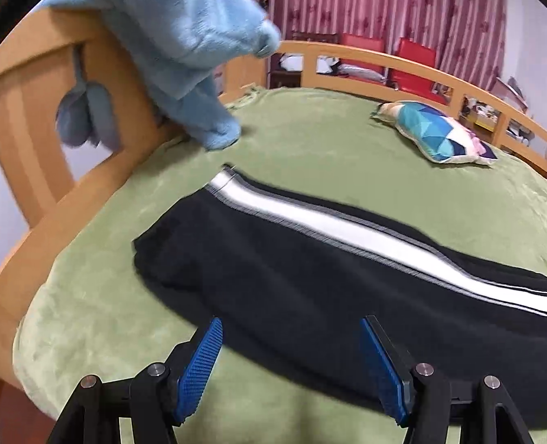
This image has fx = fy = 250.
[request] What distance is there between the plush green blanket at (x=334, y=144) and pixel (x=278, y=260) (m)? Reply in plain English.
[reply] Approximately 0.406 m.
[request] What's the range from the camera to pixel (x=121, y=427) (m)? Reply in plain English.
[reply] 0.131 m or so.
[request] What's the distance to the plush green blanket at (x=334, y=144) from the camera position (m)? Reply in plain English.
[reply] Maybe 0.580 m.
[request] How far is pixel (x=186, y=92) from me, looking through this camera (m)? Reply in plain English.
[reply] It's about 0.435 m away.
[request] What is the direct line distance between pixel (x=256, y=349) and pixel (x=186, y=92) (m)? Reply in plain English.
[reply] About 0.474 m, straight-line.
